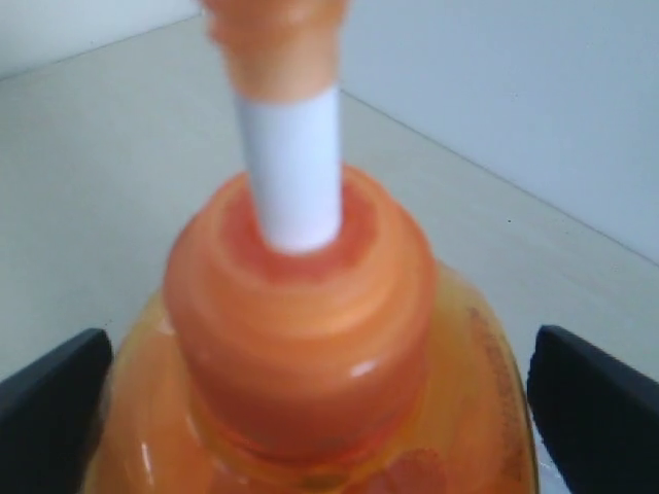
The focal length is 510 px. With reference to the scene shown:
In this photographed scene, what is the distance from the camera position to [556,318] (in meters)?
0.335

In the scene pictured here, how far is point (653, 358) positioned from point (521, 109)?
0.655 feet

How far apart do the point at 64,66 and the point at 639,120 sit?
0.560 meters

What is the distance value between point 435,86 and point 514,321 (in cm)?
22.3

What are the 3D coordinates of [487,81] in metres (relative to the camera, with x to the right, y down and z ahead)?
(0.129, -0.117, 0.412)

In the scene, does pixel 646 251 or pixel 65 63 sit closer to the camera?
pixel 646 251

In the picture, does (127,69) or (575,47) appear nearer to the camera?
(575,47)

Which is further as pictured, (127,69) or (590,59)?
(127,69)

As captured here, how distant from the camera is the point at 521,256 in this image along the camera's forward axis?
374 mm

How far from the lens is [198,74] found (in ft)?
1.839

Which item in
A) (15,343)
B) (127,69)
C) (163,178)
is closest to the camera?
(15,343)

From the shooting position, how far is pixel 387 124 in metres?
0.496

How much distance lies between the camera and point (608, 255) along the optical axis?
0.375 meters

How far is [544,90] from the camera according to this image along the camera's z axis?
380mm

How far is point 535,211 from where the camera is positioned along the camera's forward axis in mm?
408

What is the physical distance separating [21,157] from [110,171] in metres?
0.085

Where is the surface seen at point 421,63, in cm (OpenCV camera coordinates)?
(8.3, -14.4, 45.1)

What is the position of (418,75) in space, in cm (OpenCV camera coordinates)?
(8.1, -13.6, 46.0)

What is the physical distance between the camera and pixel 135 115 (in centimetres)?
50.0

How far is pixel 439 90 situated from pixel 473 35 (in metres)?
0.060

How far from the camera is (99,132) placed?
479 mm

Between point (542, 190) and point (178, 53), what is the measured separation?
42.8 cm

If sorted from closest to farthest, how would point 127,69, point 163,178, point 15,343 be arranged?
point 15,343
point 163,178
point 127,69
